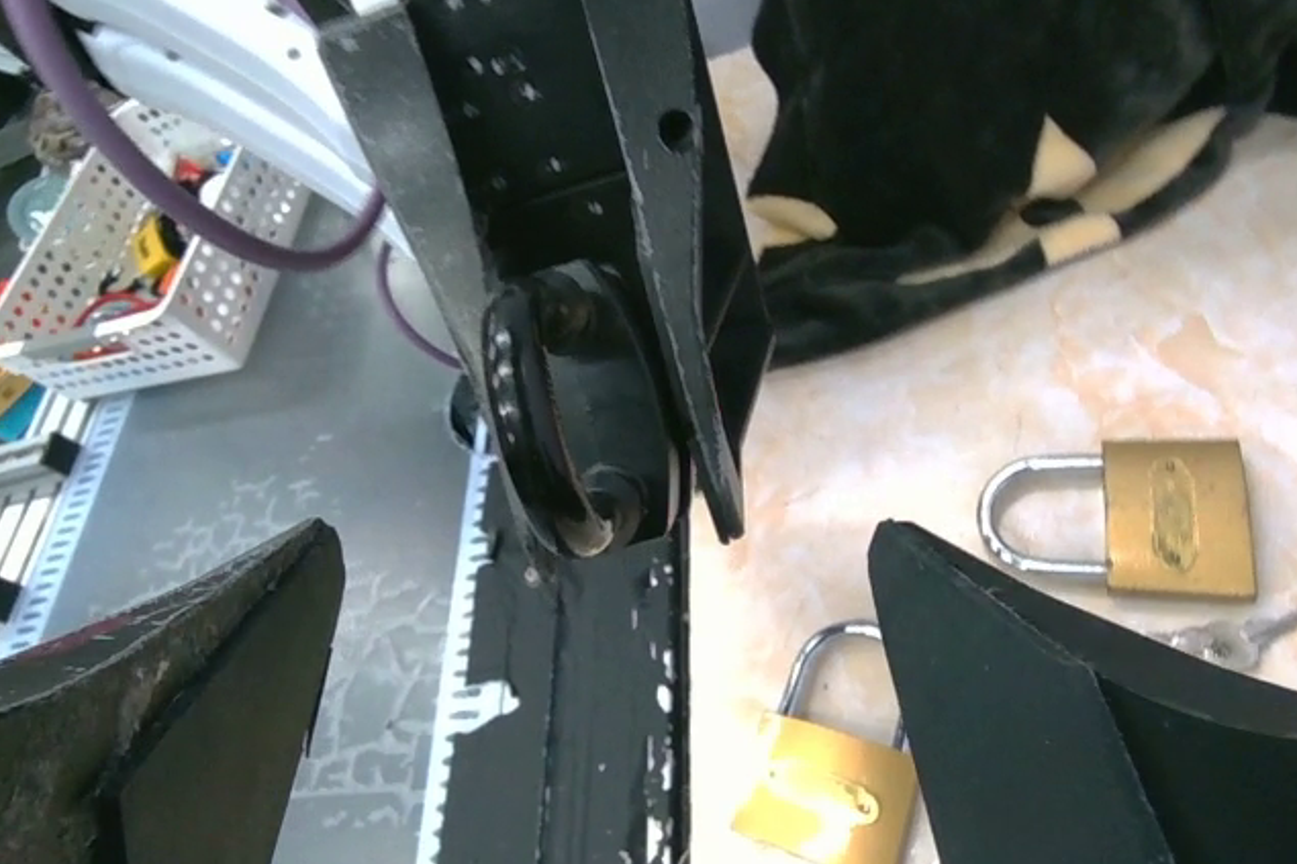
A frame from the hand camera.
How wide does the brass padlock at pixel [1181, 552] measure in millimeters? approx. 64 mm
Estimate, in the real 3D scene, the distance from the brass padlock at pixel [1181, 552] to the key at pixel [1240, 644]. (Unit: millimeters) approx. 38 mm
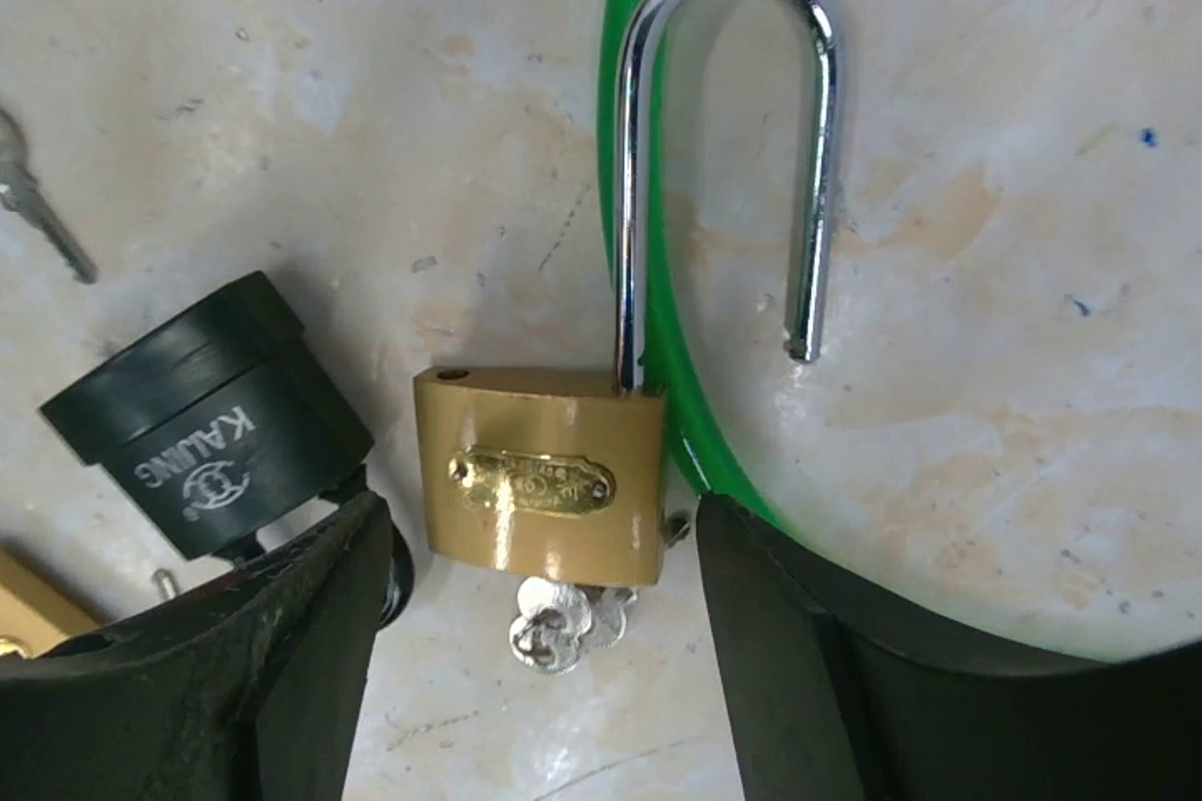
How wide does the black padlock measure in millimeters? approx. 52 mm
